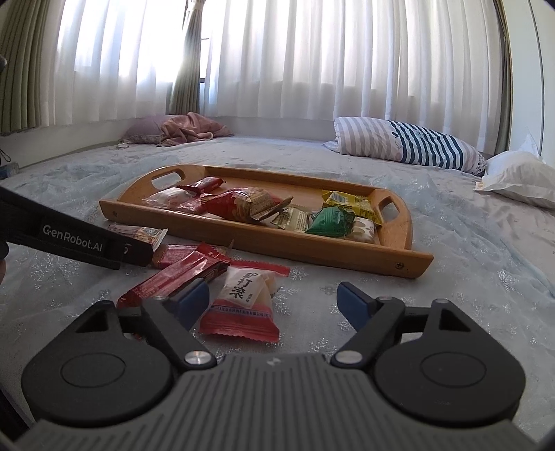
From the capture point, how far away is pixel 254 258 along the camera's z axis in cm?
22.6

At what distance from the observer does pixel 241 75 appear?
1.59m

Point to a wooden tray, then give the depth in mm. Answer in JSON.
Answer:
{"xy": [347, 255], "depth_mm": 214}

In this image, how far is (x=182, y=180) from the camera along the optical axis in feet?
1.35

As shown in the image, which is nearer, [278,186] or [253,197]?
[253,197]

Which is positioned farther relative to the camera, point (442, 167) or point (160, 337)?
point (442, 167)

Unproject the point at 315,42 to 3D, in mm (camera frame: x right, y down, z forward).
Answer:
(265, -1176, 1402)

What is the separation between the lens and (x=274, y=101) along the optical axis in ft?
5.29

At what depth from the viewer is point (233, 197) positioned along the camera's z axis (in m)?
0.26

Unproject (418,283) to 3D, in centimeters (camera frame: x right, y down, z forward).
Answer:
(12.6, 5.4, 19.7)

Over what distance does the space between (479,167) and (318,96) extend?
1085 millimetres

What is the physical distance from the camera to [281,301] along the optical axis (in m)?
0.17

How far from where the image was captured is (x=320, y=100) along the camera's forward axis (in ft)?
5.08

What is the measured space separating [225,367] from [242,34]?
1.96m

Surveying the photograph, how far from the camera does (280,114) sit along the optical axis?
1632 millimetres

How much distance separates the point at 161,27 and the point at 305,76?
102.0 cm

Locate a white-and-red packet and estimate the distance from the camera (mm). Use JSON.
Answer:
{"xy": [243, 302], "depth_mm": 141}

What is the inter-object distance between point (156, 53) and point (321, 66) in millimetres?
1065

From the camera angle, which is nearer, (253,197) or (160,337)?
(160,337)
